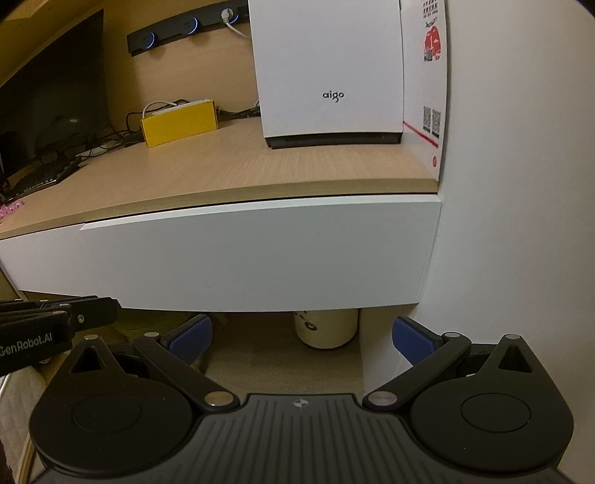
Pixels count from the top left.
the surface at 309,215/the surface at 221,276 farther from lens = surface at 221,276
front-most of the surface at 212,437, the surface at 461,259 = surface at 212,437
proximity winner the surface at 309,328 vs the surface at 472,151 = surface at 472,151
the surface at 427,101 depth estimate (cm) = 26.8
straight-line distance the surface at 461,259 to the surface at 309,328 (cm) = 81.7
